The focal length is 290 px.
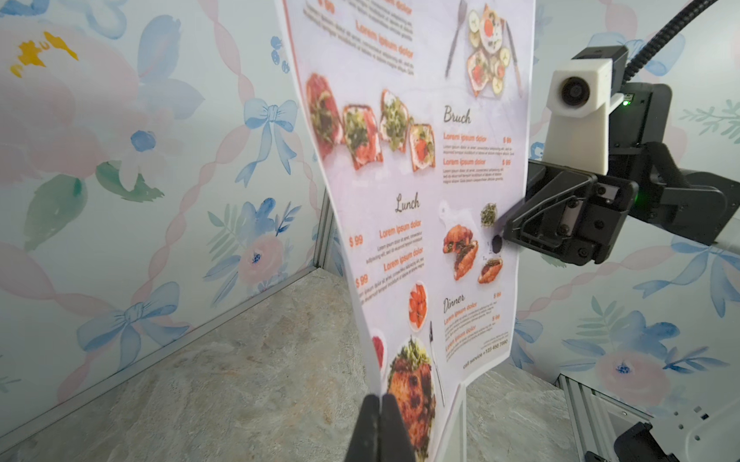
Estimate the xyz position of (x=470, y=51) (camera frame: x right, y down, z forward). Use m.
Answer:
(0.050, -0.083, 0.146)

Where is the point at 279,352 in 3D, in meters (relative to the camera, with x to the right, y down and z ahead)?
(-0.175, 0.224, 0.571)

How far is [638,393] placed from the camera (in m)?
0.65

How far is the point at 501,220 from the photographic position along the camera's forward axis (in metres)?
0.20

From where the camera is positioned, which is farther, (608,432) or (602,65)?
(608,432)

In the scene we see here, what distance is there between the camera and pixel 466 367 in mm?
200

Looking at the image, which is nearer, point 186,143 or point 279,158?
point 186,143

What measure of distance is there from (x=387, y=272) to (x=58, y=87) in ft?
1.43

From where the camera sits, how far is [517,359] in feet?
2.50

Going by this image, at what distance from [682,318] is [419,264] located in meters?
0.80

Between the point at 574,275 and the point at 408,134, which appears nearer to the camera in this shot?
the point at 408,134

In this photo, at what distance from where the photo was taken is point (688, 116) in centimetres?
51.3

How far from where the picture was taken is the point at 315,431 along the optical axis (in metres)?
0.45

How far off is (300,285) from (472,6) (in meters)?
0.72

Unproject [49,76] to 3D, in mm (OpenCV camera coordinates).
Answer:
(-333, -151, 321)

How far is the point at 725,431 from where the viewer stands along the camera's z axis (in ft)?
1.10

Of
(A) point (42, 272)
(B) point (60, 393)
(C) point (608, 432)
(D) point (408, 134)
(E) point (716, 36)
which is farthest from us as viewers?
(C) point (608, 432)

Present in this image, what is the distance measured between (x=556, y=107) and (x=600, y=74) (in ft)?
0.11

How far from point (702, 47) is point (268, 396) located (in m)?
0.92

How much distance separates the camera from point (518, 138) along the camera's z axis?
185 millimetres

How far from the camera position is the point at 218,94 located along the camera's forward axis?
0.49 metres

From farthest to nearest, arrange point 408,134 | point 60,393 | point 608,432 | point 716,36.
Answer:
point 608,432, point 716,36, point 60,393, point 408,134

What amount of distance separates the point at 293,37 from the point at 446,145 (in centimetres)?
8.7
